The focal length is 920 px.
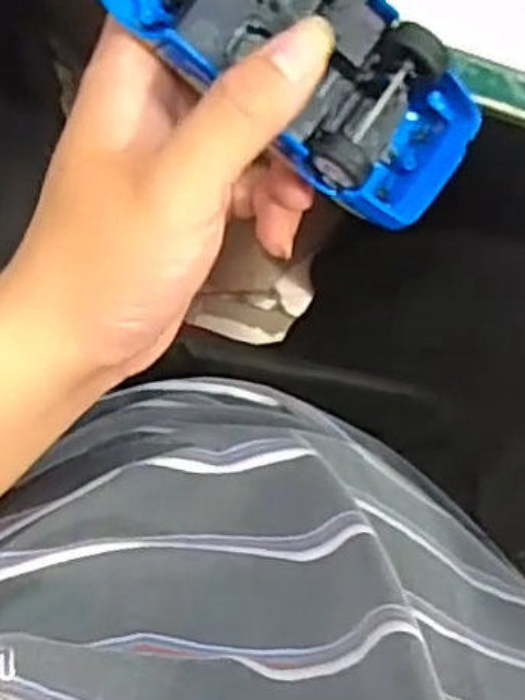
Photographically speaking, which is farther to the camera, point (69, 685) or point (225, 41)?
point (225, 41)

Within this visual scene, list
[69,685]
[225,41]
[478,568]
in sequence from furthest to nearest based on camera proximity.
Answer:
[478,568] → [225,41] → [69,685]

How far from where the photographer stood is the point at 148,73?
0.281 meters

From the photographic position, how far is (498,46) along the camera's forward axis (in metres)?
0.362

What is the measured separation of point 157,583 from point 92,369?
75mm

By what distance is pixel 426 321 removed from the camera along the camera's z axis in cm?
50.4

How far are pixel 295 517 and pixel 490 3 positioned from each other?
20.5 centimetres

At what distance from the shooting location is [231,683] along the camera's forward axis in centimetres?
26.7

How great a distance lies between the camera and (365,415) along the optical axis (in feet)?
1.602

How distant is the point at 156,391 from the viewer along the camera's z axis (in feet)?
1.482

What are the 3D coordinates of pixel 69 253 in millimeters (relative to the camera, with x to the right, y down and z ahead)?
(-58, -28, 274)

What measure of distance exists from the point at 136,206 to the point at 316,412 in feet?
0.786

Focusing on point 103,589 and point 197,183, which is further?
point 103,589

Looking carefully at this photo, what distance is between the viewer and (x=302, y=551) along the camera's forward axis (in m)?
0.310

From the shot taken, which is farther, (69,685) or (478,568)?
(478,568)

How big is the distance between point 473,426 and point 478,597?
0.161 meters

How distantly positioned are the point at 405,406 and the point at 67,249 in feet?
0.848

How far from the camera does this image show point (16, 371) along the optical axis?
0.929 feet

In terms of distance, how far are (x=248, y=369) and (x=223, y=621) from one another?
203 mm

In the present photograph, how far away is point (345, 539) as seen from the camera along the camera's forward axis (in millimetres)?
310

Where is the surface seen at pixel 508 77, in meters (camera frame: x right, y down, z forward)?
(0.095, -0.105, 0.365)

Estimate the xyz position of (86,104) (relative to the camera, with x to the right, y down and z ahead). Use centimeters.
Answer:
(-5.3, -7.4, 28.0)

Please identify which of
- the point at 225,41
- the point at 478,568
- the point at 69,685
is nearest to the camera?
the point at 69,685
